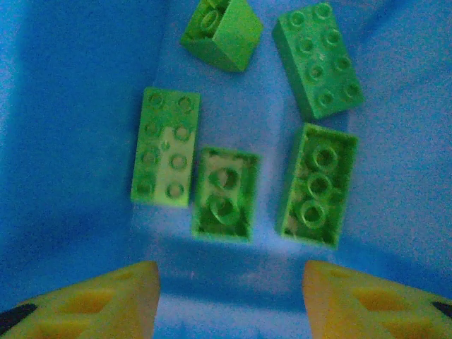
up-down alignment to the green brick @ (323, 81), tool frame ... up 49 millimetres
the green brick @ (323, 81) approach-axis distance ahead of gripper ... 96 millimetres
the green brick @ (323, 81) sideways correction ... right 53 millimetres
